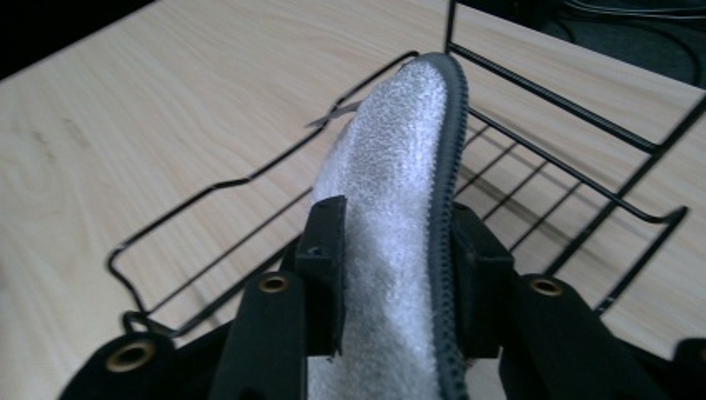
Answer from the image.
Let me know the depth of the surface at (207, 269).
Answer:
20.6 cm.
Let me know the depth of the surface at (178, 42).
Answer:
34.4 cm.
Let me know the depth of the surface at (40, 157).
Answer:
28.0 cm.
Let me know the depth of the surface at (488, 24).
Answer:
29.8 cm.
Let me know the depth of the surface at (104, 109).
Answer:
30.3 cm.
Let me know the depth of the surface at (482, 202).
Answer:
20.6 cm.
